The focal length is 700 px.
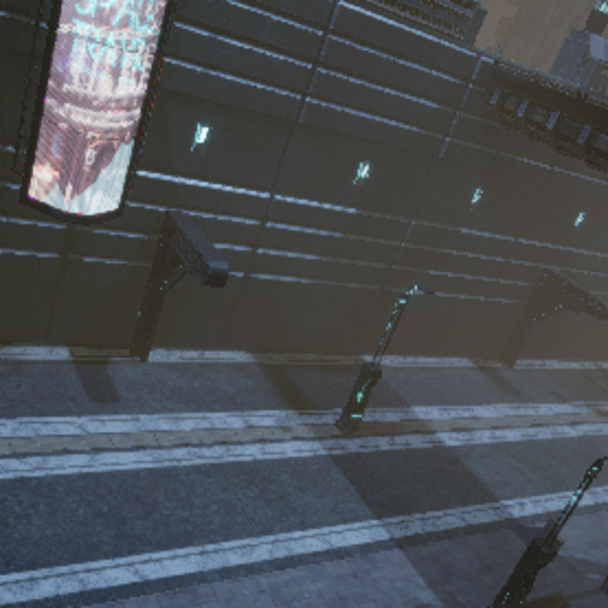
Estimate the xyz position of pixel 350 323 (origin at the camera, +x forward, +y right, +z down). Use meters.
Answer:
(27.40, 1.81, 0.83)

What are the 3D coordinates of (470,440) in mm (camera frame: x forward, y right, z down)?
(25043, 6011, 4954)

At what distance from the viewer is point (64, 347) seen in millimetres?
21741

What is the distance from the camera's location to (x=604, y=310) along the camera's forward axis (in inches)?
1124

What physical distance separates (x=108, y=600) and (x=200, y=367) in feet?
33.2

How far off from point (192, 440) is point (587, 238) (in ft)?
69.8

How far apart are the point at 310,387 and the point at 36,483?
1065 centimetres

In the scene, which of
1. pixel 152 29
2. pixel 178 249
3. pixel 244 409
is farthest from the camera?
pixel 244 409

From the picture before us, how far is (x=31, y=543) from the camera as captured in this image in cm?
1467

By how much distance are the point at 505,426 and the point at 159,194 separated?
51.7 feet

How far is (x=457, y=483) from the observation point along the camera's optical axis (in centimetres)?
2213

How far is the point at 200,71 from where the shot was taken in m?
19.5

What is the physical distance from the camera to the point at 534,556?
1625 cm

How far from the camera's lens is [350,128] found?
22.7 m

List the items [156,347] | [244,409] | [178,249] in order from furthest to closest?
[156,347] > [244,409] > [178,249]

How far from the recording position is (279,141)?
21969 mm

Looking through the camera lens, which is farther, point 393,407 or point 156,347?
point 393,407

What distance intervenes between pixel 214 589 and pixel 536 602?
8.85 metres

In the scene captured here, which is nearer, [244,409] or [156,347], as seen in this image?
[244,409]

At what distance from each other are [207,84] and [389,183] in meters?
7.85

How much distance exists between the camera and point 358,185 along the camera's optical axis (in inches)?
955

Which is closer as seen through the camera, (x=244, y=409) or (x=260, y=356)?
(x=244, y=409)

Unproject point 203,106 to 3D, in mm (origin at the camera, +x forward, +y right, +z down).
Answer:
(20239, -2865, -5565)
